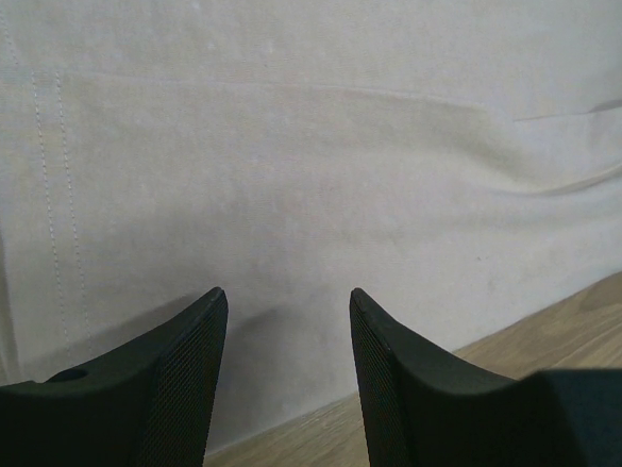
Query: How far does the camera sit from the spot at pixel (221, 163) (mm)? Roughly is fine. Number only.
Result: 168
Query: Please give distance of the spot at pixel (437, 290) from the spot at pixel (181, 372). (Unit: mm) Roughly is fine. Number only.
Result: 152
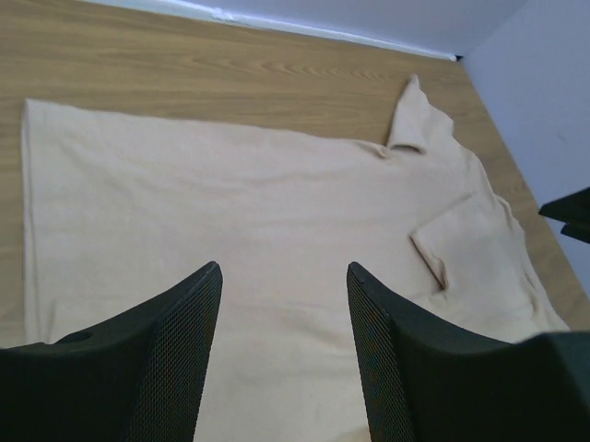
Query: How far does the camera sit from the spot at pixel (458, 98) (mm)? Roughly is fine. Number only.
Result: 681
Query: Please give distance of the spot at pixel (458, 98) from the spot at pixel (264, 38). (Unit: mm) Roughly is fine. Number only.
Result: 403
